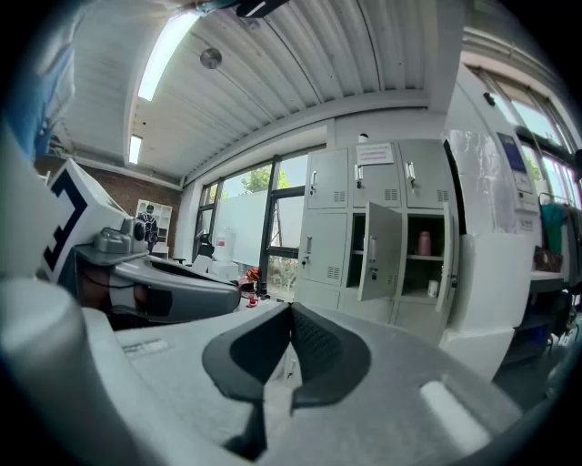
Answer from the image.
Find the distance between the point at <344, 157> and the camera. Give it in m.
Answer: 0.801 metres from the camera.
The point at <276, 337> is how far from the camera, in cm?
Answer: The camera is 8.4 centimetres from the point at <276, 337>.
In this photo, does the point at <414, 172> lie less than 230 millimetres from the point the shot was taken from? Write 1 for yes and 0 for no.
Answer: 0
